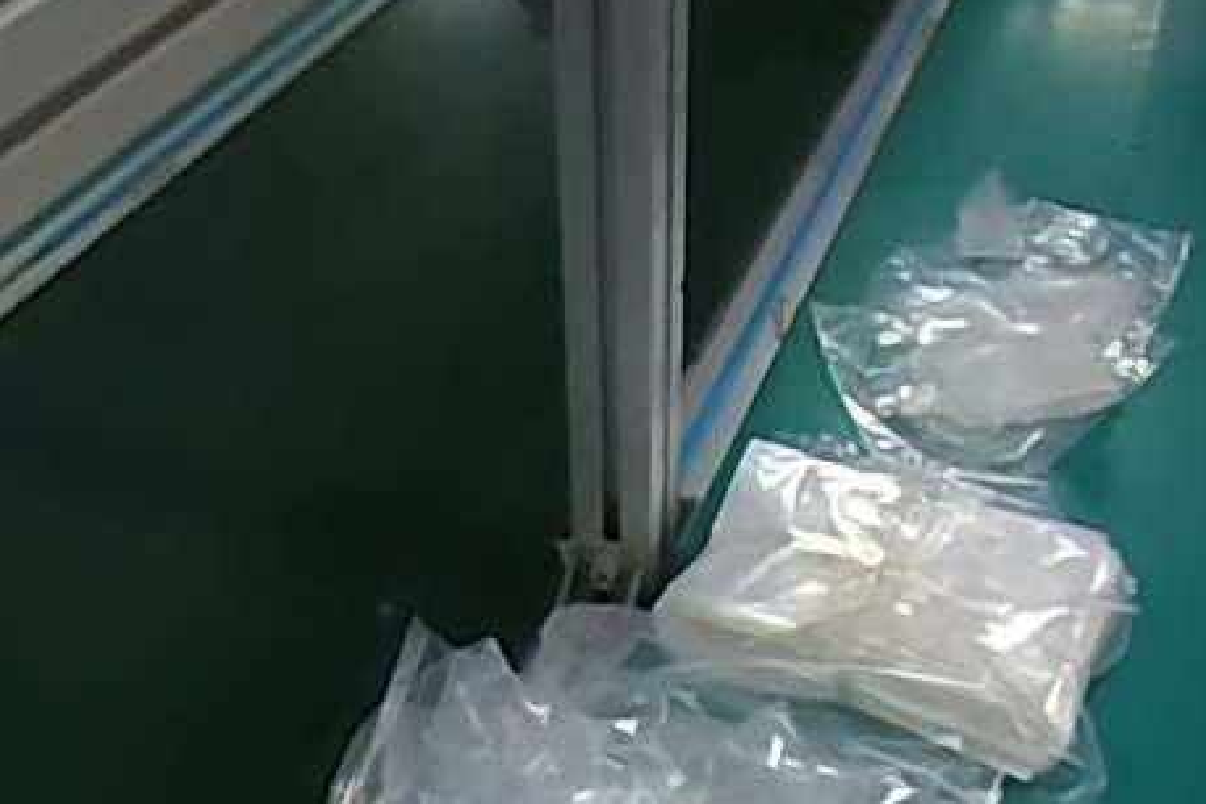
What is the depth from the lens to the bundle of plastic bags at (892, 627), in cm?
69.7
